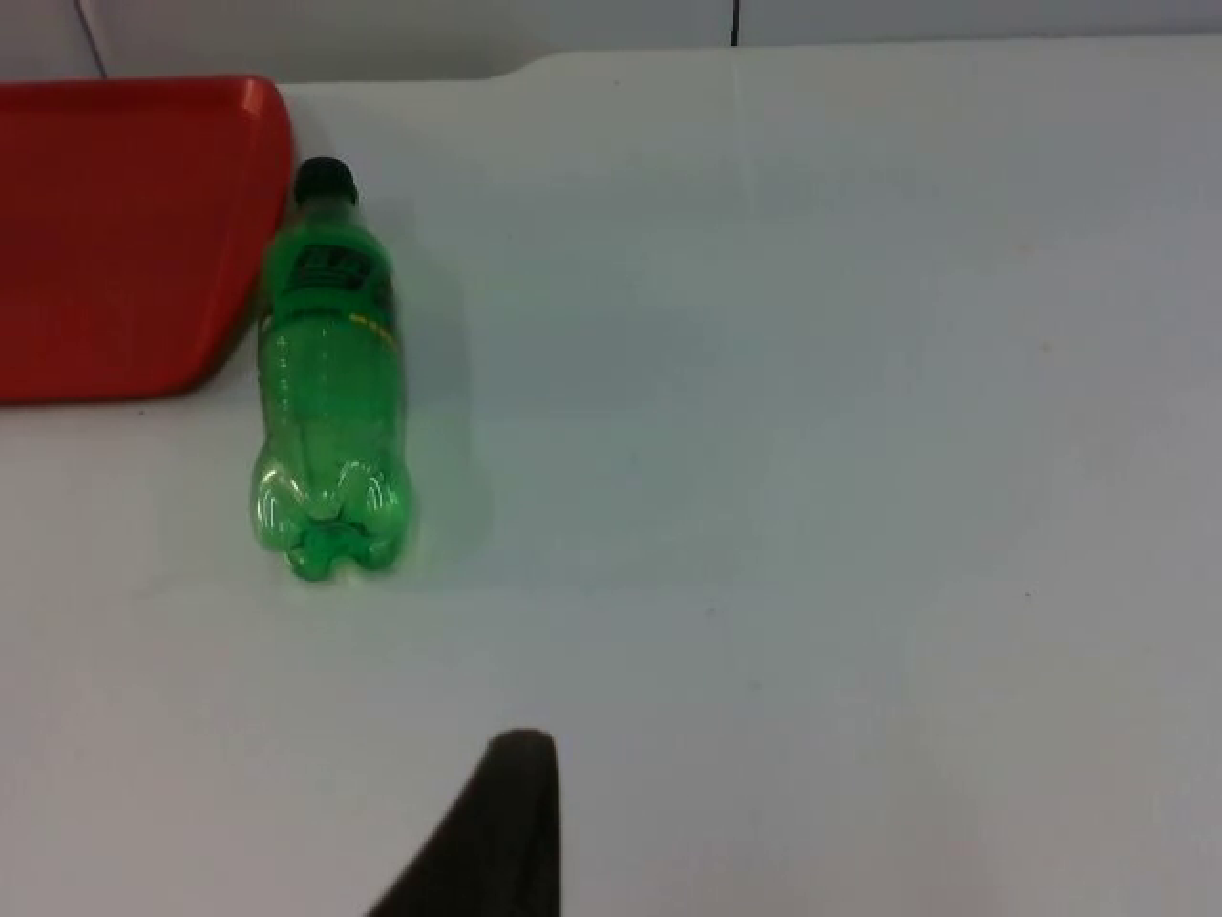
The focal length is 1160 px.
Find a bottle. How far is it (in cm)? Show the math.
Position in the image: (329, 488)
Edge pixels: (260, 368), (400, 368)
Size in the image = 400 - 260 = 140 px
Physical size: about 5.7 cm
Distance from the camera = focal length * physical size / size in the image = 1160 * 5.7 / 140 = 47.2 cm
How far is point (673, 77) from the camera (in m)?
0.710
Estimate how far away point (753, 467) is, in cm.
51.0
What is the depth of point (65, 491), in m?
0.508
